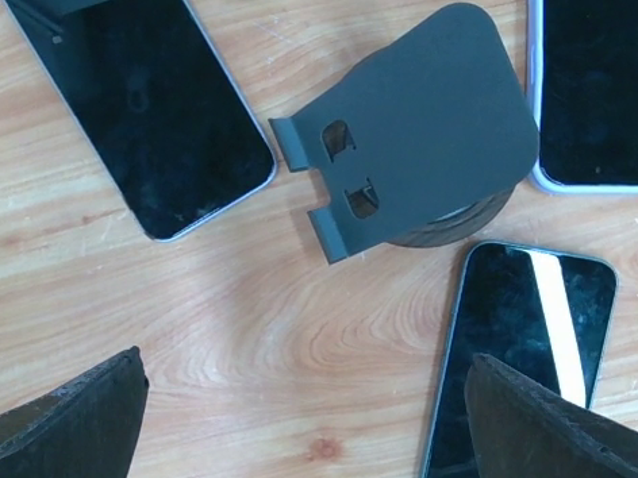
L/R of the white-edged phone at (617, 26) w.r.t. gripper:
right
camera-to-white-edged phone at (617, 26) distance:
10.1 inches
